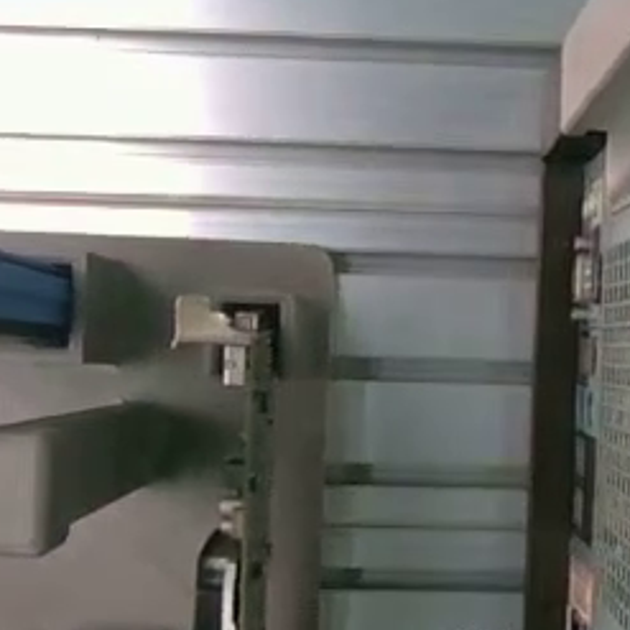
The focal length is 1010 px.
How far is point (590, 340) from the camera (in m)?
0.343
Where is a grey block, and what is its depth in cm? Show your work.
Position in the image: (11, 488)
Endpoints: (39, 418), (58, 544)
Span in the image = sqrt((58 - 39)^2 + (544 - 418)^2) = 127 px
Physical span ≈ 3.0 cm
Distance from the camera = focal length * physical span / span in the image = 1010 * 3.0 / 127 = 23.9 cm
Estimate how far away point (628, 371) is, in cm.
28.7
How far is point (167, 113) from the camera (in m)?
0.374
